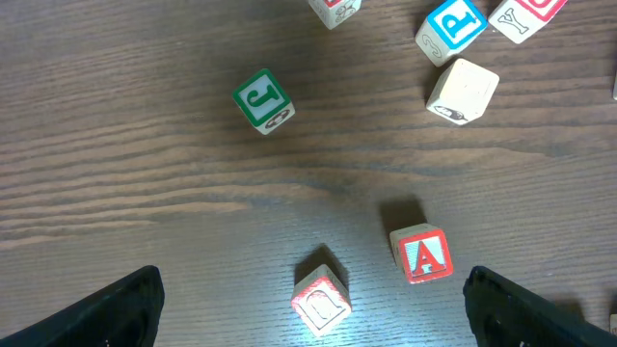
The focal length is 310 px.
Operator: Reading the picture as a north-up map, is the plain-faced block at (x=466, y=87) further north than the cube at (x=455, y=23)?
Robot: no
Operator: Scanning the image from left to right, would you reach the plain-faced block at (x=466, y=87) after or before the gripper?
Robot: after
